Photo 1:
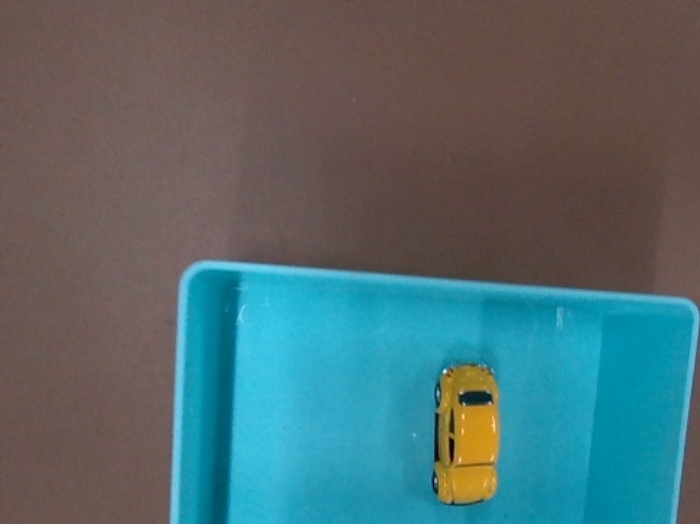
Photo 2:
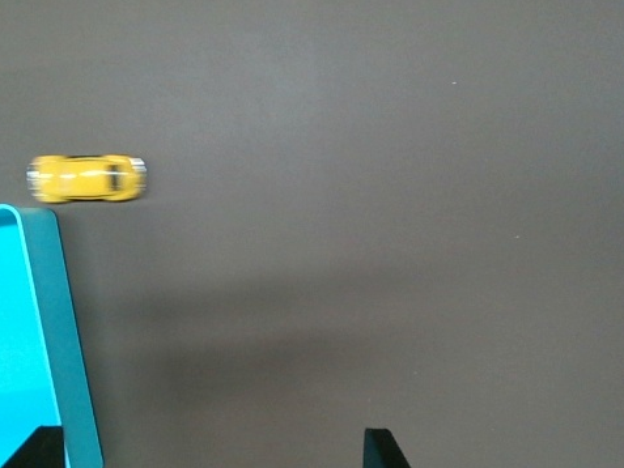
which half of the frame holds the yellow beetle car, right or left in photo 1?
right
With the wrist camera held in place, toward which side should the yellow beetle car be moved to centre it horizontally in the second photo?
right
